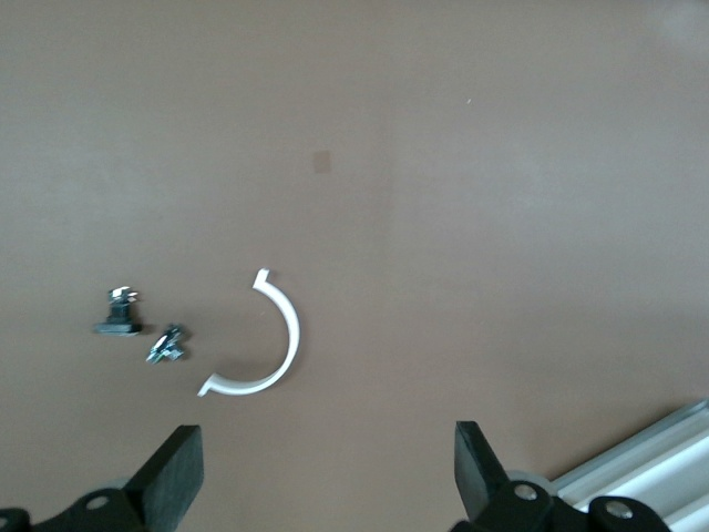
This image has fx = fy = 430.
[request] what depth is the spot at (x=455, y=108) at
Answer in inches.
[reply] 23 inches
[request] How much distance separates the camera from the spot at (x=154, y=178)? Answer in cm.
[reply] 58 centimeters
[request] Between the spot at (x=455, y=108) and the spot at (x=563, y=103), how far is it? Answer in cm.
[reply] 14 centimeters
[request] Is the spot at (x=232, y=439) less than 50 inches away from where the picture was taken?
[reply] yes
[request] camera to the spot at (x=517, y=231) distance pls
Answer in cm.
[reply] 59 centimeters
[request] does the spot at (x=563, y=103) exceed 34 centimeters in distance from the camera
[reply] yes
